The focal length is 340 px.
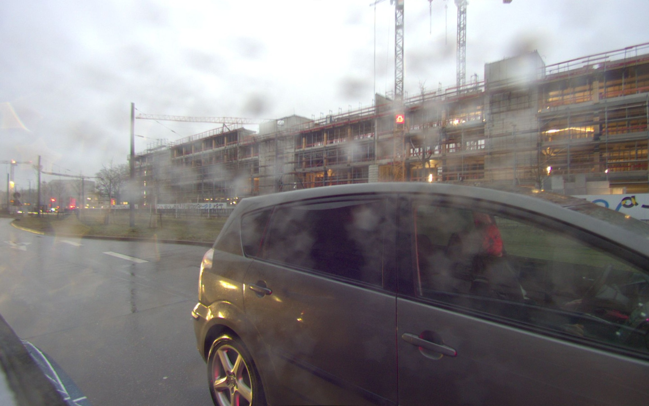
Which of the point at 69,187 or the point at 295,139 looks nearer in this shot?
the point at 69,187

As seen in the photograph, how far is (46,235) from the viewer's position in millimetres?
17724

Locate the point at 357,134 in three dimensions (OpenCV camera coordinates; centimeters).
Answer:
(717, -1248, 6400)

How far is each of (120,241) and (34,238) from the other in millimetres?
5810

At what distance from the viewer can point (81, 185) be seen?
1469 inches

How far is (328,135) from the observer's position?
198 feet

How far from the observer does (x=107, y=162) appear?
99.4ft

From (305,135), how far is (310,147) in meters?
5.62

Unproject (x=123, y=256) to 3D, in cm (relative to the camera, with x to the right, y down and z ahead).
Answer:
(-578, 157, 994)

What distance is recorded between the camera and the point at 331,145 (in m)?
70.2

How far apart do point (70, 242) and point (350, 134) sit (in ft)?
156

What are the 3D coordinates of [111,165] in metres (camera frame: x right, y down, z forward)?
(-18.73, -3.12, 30.33)

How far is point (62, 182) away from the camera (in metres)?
43.8

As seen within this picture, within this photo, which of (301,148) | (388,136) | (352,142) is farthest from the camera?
(301,148)

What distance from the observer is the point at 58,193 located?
143ft

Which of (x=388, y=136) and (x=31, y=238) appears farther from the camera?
(x=388, y=136)

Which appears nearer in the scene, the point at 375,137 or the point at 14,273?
the point at 14,273

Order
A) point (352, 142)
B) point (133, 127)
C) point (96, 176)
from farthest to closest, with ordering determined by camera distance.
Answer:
1. point (352, 142)
2. point (96, 176)
3. point (133, 127)

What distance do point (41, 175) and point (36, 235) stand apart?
46.8 meters

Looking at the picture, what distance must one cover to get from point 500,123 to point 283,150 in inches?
1573

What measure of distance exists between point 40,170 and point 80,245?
5436 centimetres

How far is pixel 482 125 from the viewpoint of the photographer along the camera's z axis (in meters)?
42.7

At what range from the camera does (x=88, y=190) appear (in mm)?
37373
